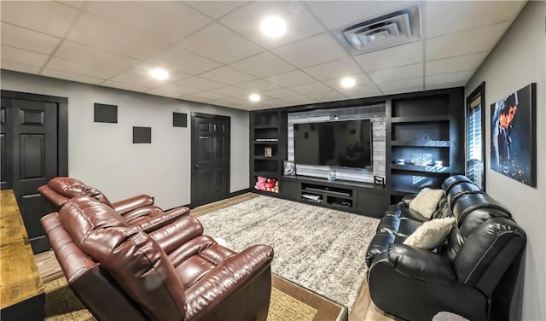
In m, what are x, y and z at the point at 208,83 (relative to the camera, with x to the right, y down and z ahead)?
(-0.92, -1.10, 3.29)

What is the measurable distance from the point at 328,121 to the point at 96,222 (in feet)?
14.7

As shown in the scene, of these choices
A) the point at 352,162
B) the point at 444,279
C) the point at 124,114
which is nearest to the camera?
the point at 444,279

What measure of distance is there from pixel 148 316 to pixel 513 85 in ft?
8.90

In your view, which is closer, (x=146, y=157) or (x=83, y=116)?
(x=83, y=116)

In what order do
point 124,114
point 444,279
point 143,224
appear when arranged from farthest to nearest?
point 124,114 → point 143,224 → point 444,279

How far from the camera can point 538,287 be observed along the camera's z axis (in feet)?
4.40

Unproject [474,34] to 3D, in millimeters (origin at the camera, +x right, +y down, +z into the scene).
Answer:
(1620, -1010, 1854)

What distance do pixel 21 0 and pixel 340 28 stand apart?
2091 millimetres

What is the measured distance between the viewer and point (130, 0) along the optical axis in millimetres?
1423

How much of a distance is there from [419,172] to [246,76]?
11.2ft

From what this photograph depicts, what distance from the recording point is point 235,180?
5.92m

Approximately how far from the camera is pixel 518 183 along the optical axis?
64.1 inches

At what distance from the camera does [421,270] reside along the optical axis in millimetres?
1657

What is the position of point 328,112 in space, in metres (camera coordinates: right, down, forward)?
(1.24, -1.07, 5.14)

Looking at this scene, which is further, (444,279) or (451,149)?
(451,149)

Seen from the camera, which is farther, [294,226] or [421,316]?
[294,226]

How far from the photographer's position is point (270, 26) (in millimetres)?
1718

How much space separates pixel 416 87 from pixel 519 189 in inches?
94.7

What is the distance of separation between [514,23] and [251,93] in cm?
313

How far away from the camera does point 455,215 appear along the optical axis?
2.16 m

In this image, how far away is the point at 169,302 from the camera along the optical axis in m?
1.01

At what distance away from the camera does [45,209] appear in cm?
308
